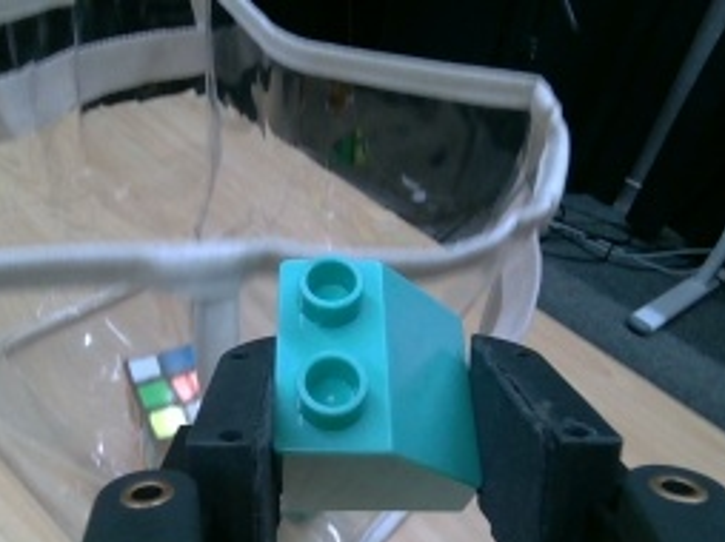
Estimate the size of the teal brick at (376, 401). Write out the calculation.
Actual span ≈ 3.8 cm
Edges: (374, 260), (379, 508)
Span in the image = √((379 − 374)² + (508 − 260)²) = 248 px
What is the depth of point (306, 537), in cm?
31.3
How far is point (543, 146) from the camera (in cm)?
21.7
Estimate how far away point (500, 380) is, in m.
0.087
